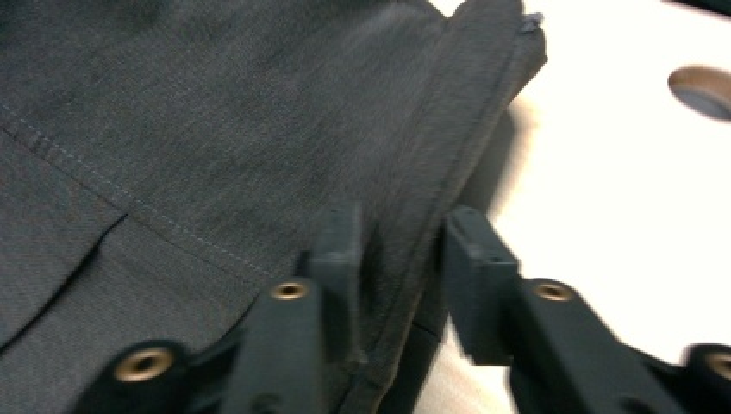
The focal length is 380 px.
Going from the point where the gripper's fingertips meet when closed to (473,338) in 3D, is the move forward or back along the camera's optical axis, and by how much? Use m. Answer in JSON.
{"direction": "back", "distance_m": 0.037}

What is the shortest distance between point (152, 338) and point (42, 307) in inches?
1.85

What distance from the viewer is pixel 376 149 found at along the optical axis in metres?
0.184

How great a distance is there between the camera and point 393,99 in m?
0.200

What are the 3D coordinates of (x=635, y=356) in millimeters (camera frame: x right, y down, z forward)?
(39, 21, 53)

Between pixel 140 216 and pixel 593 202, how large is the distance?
8.16 inches

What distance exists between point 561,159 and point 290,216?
13.8 centimetres

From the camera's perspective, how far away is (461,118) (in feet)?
0.378

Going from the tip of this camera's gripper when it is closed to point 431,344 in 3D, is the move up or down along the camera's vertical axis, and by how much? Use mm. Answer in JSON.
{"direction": "down", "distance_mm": 39}

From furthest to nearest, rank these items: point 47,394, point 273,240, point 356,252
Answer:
point 273,240, point 47,394, point 356,252

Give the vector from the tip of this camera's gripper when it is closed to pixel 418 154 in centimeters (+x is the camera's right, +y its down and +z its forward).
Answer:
(0.7, -2.2, 0.2)

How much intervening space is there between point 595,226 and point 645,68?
13.1cm

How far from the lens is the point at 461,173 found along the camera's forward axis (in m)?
0.106

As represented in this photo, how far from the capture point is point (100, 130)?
189 mm

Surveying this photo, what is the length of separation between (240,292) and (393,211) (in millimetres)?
70

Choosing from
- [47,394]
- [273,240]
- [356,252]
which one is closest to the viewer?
[356,252]

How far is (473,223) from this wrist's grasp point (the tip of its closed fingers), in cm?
2.9

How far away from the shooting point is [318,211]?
6.60 inches

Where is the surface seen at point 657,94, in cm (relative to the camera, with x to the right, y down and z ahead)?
(17.0, -6.5, 21.6)

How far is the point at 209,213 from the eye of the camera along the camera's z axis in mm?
165

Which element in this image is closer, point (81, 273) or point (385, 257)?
point (385, 257)

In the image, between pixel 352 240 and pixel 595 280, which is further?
pixel 595 280

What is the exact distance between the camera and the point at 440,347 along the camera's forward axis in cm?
12.5

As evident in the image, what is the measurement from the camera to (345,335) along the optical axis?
0.076 metres

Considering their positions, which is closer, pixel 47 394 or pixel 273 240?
pixel 47 394

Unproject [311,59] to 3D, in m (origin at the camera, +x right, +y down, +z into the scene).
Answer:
(-0.030, -0.082, 0.208)

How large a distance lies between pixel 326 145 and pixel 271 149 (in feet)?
0.088
